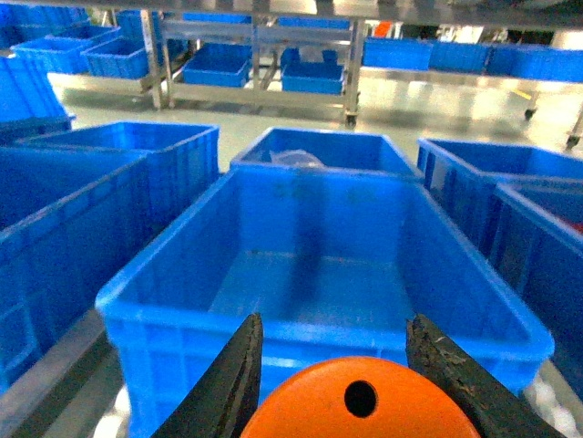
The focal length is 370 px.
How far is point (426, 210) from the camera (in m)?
0.526
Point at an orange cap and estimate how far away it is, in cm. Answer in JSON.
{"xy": [359, 402], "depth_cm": 6.4}
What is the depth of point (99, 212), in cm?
52.3
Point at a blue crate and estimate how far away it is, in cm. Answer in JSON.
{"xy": [319, 274], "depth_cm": 64.4}
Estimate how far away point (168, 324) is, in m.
0.242
